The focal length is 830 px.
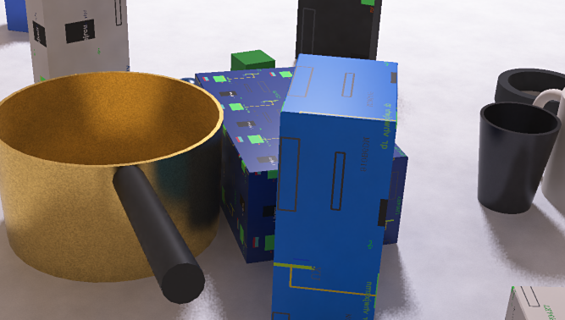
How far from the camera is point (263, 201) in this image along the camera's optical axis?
59.8cm

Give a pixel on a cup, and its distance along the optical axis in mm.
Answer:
(513, 154), 668 mm

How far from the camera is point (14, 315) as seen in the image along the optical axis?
557mm

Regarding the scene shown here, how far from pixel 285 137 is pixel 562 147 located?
32.6cm

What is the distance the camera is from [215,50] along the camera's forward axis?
3.354ft

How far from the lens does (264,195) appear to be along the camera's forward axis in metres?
0.596

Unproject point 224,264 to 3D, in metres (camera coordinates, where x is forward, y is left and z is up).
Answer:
(0.619, 0.043, -0.078)

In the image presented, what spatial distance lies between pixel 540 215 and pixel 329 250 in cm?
27.6

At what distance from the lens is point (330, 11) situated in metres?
0.965

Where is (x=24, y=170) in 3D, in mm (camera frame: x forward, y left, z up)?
(562, 173, -7)

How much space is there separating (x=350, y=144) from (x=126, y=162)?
1.029 ft

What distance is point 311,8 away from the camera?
0.973 meters

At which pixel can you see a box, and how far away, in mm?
[332, 199], 488 mm

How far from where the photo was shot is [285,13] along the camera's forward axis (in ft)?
3.818

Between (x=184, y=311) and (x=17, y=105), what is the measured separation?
0.218 m

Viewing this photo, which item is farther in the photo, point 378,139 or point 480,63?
point 480,63

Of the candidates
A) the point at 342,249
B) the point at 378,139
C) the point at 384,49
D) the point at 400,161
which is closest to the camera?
the point at 378,139

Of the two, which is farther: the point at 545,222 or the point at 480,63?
the point at 480,63

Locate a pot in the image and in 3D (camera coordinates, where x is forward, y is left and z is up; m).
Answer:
[84,201], at (0.559, 0.133, -0.028)

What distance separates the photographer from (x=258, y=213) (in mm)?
602
